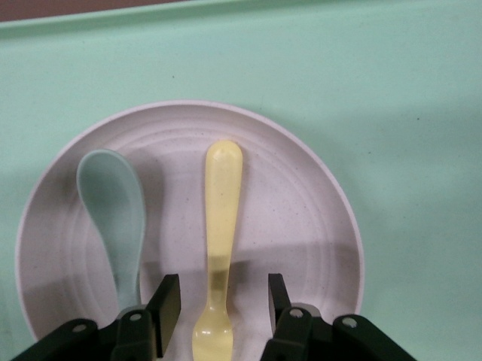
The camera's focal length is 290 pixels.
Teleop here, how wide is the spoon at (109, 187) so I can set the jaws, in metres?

0.031

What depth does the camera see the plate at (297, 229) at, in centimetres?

18.5

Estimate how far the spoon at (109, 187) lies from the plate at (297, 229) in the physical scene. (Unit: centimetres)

11.7

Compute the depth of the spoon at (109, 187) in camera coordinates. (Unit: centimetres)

16.9

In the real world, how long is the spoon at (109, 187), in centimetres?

7.6

